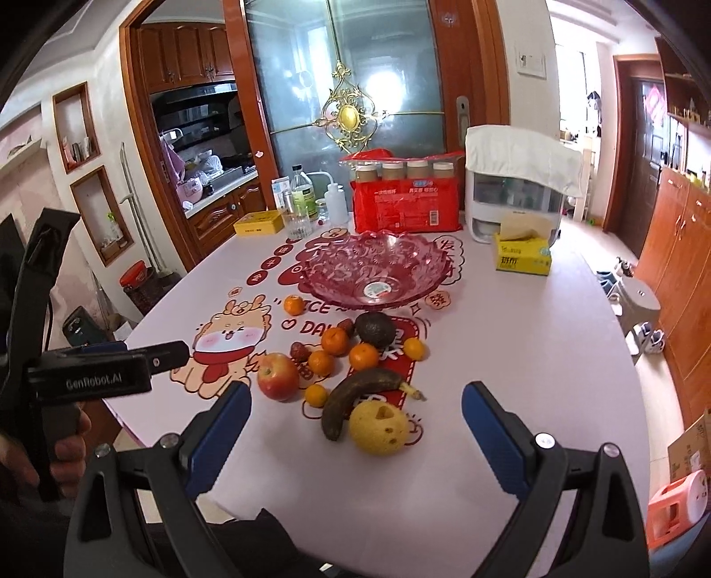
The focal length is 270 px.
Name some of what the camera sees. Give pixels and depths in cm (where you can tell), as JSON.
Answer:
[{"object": "yellow pear", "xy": [379, 427], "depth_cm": 27.7}, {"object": "dark banana", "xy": [356, 396]}, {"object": "empty pink glass bowl", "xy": [373, 271]}, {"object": "red apple", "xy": [278, 376], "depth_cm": 35.6}, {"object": "avocado", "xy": [374, 329], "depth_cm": 40.7}]

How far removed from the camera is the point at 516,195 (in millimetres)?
526

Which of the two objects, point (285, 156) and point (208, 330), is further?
point (285, 156)

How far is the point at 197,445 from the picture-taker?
6.8 cm

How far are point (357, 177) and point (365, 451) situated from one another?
0.614 meters

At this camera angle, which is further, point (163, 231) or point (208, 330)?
point (163, 231)

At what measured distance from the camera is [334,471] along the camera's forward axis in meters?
0.292

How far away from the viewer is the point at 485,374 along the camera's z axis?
1.200 feet

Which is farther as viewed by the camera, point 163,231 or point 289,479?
point 163,231

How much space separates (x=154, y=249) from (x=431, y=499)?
1.900m

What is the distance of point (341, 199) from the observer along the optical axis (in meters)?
0.785

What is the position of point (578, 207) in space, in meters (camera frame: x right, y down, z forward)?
(2.240, -0.992, 1.918)

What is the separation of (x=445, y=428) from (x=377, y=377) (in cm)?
11.6

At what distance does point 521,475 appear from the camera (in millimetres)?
61

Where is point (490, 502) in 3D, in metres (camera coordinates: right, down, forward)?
(0.157, 0.230, 0.227)

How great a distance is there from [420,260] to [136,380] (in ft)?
1.745

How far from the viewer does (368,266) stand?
60.5cm

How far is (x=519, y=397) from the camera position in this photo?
0.324 m
